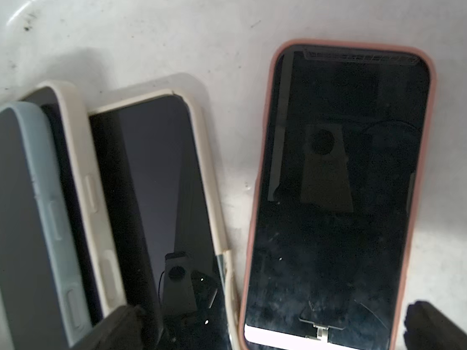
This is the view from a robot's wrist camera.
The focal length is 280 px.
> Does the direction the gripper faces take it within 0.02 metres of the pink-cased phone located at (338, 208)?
no
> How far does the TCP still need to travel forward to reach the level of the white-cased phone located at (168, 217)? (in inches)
Projected onto the approach axis, the distance from the fingertips to the white-cased phone located at (168, 217) comes to 2.2 inches.
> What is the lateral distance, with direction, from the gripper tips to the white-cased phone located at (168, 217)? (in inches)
The lateral move that lines the hand up with the white-cased phone located at (168, 217) is 2.1 inches to the left.
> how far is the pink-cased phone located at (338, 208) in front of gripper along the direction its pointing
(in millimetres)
The gripper's remaining advance to be level with the pink-cased phone located at (338, 208) is 47 millimetres.
